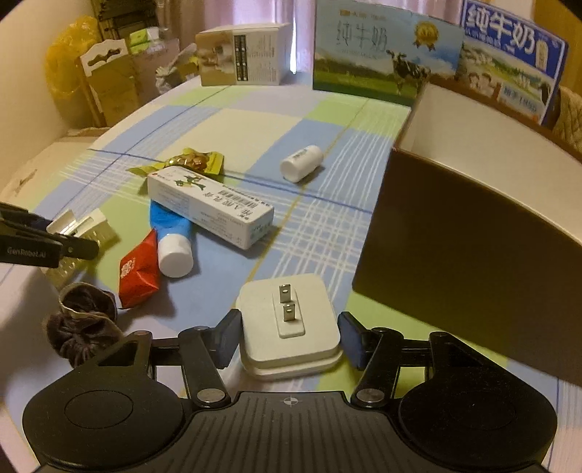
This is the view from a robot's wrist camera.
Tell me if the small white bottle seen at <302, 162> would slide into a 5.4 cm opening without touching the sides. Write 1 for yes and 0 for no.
1

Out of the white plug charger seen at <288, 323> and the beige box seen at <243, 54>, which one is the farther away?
the beige box

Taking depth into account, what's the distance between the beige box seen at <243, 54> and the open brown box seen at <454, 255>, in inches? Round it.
21 in

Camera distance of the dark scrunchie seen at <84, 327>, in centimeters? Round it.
14 cm

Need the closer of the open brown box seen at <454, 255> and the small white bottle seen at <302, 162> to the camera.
the open brown box

